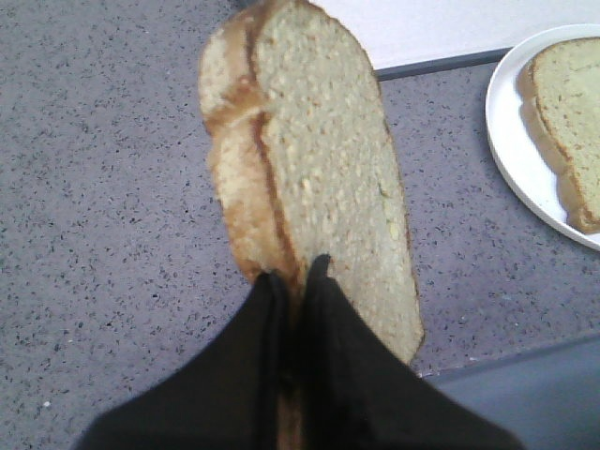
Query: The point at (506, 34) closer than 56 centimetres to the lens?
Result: yes
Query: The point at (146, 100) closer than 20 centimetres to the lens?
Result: no
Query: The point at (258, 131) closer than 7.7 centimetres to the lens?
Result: no
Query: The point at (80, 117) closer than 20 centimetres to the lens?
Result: no
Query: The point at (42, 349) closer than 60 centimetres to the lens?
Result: yes
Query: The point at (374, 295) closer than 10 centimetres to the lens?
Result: no
